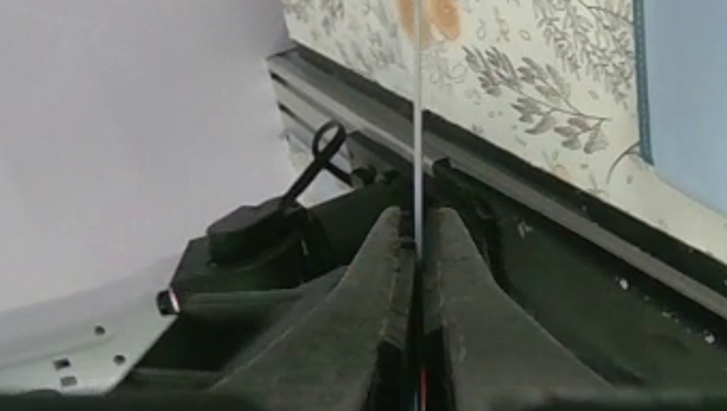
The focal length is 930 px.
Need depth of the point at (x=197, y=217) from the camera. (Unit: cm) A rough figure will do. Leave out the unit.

84

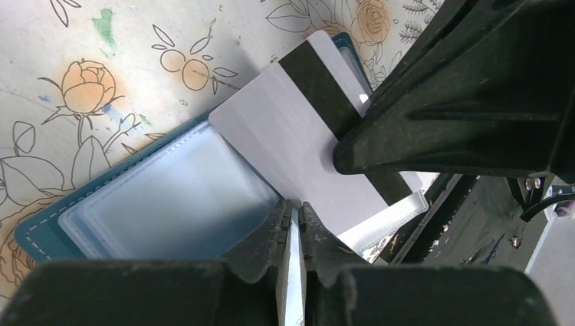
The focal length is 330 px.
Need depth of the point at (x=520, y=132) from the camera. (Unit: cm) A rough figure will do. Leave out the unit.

12

